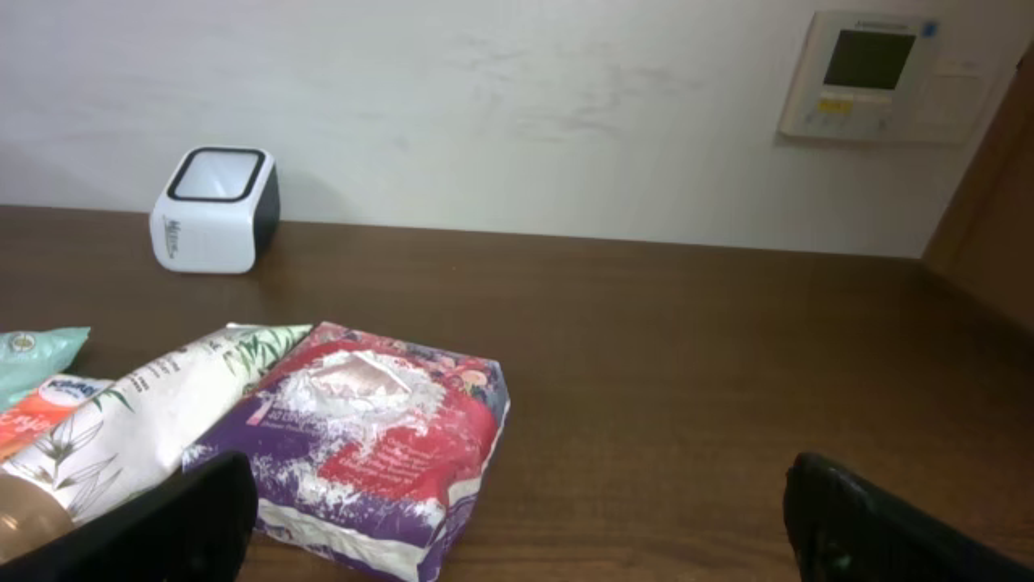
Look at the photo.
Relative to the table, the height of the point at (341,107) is 134 mm.
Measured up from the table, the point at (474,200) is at 40 mm.
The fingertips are 172 mm off the table.
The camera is 248 mm above the table.
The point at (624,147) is 114 mm above the table.
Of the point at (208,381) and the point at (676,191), the point at (208,381) is lower.
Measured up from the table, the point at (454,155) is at 91 mm.
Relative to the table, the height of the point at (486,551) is 0 mm.
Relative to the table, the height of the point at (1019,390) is 0 mm.
